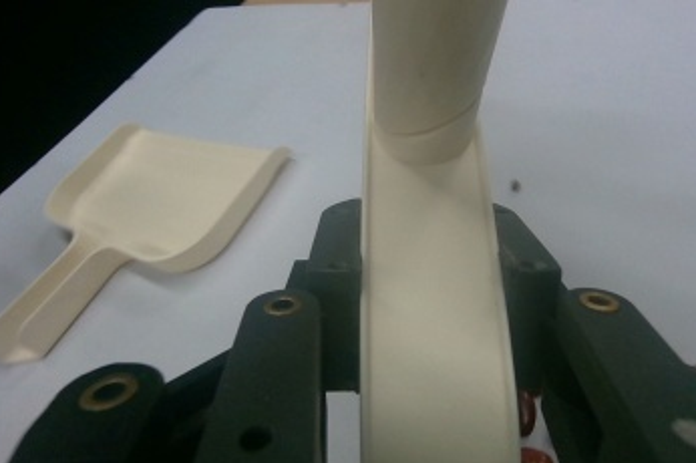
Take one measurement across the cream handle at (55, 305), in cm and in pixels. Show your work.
Real span ≈ 3.3 cm
Opposite edges: (32, 283), (71, 321)
Span in pixels = √((71 − 32)² + (321 − 283)²) = 54 px
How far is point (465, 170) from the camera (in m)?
0.093
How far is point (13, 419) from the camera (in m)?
0.230
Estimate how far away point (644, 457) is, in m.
0.047
